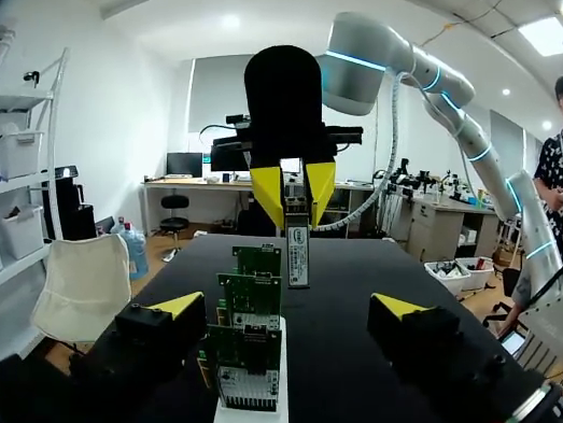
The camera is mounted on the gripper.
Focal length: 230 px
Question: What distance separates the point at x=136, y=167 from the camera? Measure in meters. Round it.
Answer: I'd estimate 2.33 m.

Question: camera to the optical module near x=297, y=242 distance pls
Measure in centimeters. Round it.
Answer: About 13 cm.

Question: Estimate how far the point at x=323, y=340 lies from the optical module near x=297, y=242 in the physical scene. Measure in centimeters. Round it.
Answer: Around 26 cm, point to point.

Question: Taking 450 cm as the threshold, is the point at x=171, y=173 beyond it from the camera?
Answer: no

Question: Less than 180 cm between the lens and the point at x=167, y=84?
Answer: no

